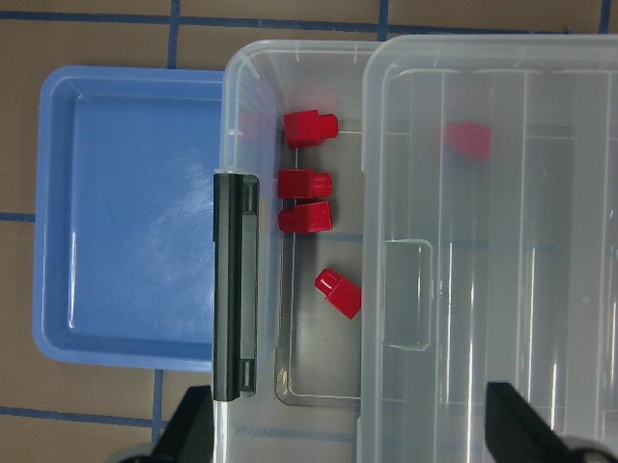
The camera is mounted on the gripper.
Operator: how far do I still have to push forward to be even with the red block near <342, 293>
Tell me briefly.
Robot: 12.3 inches more.
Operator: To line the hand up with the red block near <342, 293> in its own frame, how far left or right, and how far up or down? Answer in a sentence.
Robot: You'd move 0.7 inches right and 1.7 inches down.
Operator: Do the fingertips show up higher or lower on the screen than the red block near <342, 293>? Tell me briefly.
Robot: The fingertips are lower in the picture.
